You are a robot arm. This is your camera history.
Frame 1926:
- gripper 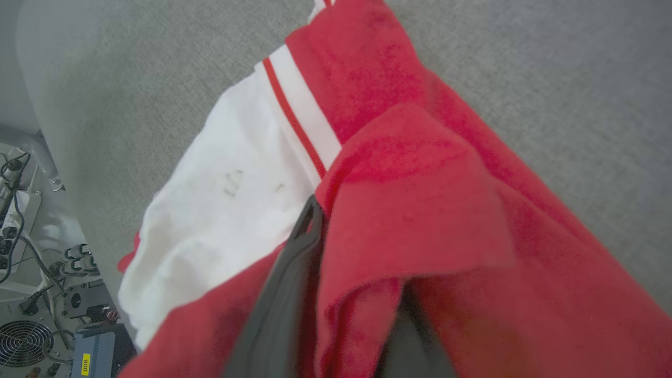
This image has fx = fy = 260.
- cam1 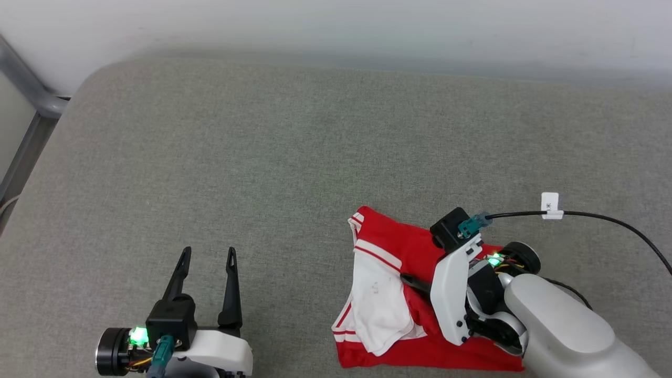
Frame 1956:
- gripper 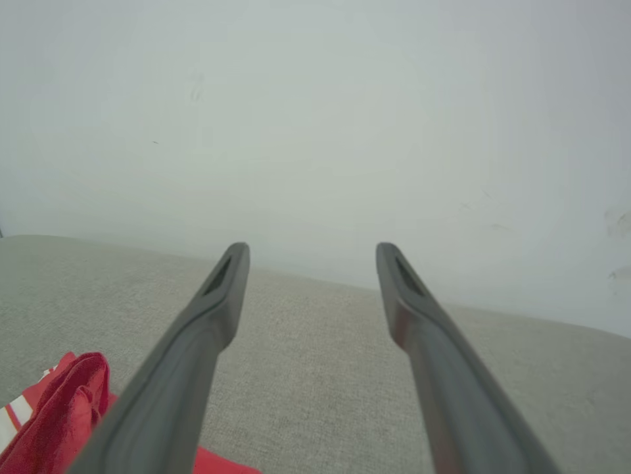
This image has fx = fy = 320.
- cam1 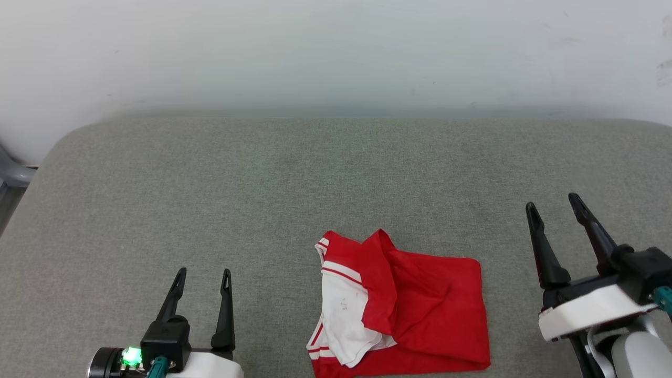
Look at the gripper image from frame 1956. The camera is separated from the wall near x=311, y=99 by 53.9 cm.
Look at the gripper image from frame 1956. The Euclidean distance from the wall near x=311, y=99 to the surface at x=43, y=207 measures 77.7 cm.
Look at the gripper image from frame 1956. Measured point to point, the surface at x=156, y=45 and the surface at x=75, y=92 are 24.0 cm apart.
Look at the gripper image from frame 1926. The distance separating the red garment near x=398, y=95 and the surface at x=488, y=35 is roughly 5.8 cm.
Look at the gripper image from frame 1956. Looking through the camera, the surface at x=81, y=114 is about 67.6 cm away.
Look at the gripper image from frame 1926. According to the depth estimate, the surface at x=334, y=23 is 10.3 cm from the camera.
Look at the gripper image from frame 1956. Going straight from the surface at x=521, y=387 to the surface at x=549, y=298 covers 32.3 cm.
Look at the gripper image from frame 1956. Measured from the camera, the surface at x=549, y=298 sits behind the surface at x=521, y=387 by 24.6 cm.
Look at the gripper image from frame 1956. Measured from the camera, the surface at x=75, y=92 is 66.1 cm away.
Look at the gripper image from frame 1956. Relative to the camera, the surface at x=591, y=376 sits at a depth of 32.4 cm.
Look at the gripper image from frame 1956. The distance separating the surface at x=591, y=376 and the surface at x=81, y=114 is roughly 96.4 cm.
